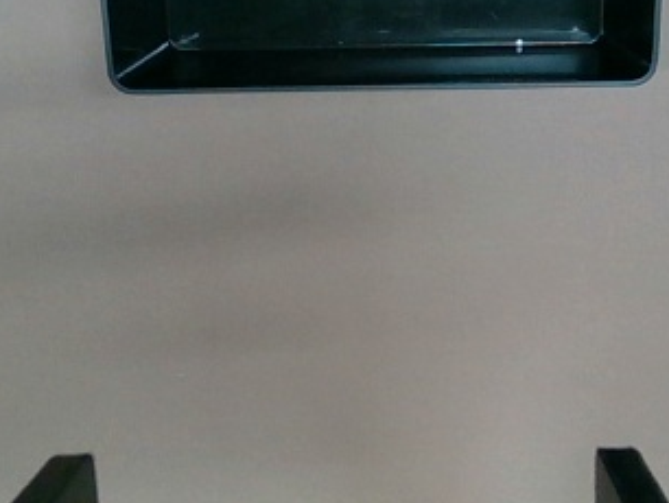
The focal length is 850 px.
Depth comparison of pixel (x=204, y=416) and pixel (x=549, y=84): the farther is pixel (x=204, y=416).
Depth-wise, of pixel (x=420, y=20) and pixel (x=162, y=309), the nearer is pixel (x=420, y=20).
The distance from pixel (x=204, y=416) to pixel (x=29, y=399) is 137 mm.
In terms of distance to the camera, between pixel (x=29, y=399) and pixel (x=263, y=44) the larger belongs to pixel (x=29, y=399).
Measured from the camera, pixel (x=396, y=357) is 656 mm away.
